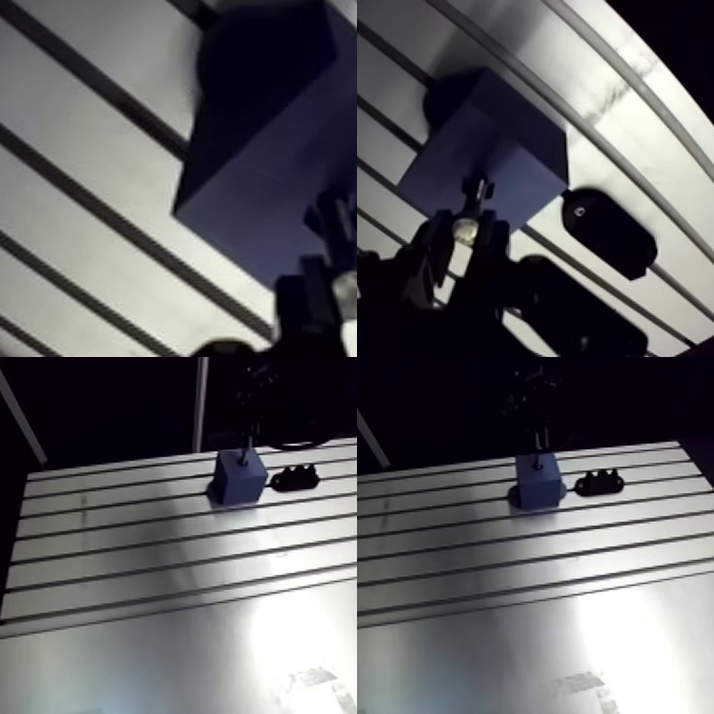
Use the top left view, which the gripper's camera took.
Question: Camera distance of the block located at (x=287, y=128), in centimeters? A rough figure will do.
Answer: 19 cm.

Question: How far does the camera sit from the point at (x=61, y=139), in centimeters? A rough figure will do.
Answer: 29 cm.

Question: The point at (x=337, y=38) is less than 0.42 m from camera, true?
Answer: Yes.

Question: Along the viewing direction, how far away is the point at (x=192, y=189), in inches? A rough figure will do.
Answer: 8 in.

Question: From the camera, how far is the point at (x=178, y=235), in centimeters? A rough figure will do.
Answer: 30 cm.

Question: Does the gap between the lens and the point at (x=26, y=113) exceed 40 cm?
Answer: No.

